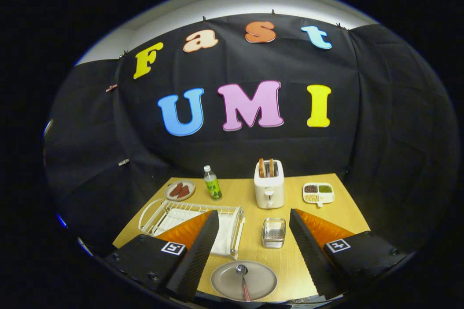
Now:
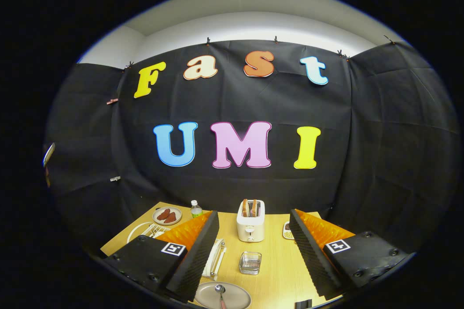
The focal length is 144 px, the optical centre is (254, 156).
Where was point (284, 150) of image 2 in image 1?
[295, 108]
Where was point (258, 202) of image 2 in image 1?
[275, 162]
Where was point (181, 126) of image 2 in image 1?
[186, 94]
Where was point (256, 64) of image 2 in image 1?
[258, 32]
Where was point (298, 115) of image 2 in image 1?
[307, 74]
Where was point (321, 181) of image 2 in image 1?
[335, 140]
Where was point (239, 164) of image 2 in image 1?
[250, 124]
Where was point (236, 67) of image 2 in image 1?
[237, 36]
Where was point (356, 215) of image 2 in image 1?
[373, 179]
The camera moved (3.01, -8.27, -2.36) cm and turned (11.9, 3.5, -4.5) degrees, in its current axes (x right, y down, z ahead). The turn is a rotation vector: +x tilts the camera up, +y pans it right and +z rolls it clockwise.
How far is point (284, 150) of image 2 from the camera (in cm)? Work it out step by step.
In image 1: (295, 108)
Lens distortion: too large to triangulate
Estimated depth ≈ 81.6 cm
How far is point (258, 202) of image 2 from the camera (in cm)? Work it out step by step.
In image 1: (275, 162)
Lens distortion: too large to triangulate
Estimated depth ≈ 66.5 cm
